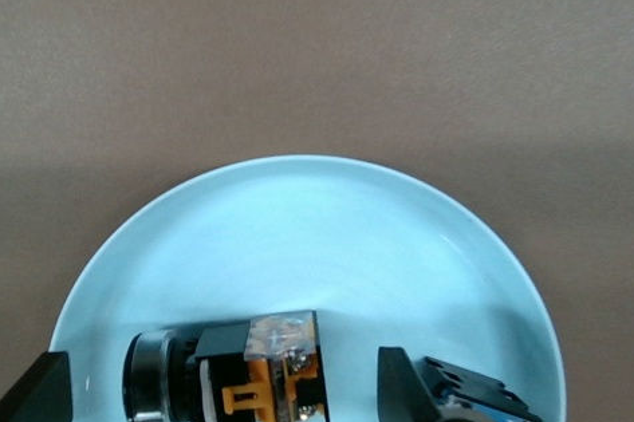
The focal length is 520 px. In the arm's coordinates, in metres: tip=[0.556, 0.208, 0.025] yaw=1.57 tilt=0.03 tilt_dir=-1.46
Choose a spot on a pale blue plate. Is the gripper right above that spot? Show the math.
Pale blue plate: pixel (310, 240)
Going straight down, the gripper lands at: (229, 349)
Gap right in the picture ~ 0.028 m
Gap up in the picture ~ 0.030 m
Picture right, in the arm's axes = (cos(yaw), sin(yaw)) = (cos(1.57), sin(1.57)) = (0.001, 1.000)
Picture up, in the arm's axes = (-sin(yaw), cos(yaw)) = (-1.000, 0.001)
Move = gap right * picture right + gap up * picture up = 0.028 * (0.001, 1.000) + 0.030 * (-1.000, 0.001) = (-0.030, 0.028) m
Target = tip + move = (0.556, 0.208) + (-0.030, 0.028) = (0.526, 0.236) m
Distance to move = sqrt((-0.030)**2 + 0.028**2) = 0.041 m
Lined up (within 0.02 m)? 0.041 >= 0.02, so no
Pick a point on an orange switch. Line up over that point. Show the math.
Orange switch: pixel (231, 379)
Going straight down, the gripper lands at: (229, 349)
Gap right in the picture ~ 0.000 m
Gap up in the picture ~ -0.009 m
Picture right, in the arm's axes = (cos(yaw), sin(yaw)) = (cos(1.57), sin(1.57)) = (0.001, 1.000)
Picture up, in the arm's axes = (-sin(yaw), cos(yaw)) = (-1.000, 0.001)
Move = gap right * picture right + gap up * picture up = 0.000 * (0.001, 1.000) + (-0.009) * (-1.000, 0.001) = (0.009, 0.000) m
Target = tip + move = (0.556, 0.208) + (0.009, 0.000) = (0.565, 0.208) m
Distance to move = sqrt(0.009**2 + 0.000**2) = 0.009 m
Lined up before the move (within 0.02 m)? 0.009 < 0.02, so yes
